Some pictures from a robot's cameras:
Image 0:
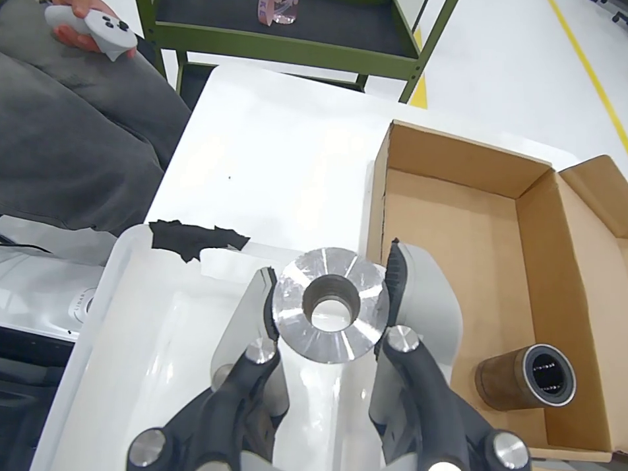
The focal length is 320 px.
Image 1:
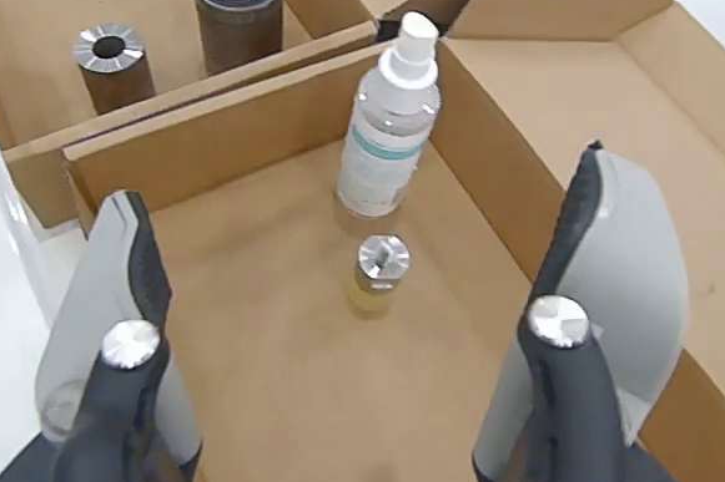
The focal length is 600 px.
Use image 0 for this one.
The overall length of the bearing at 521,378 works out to 0.086 m.
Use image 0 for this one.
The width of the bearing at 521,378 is 0.052 m.
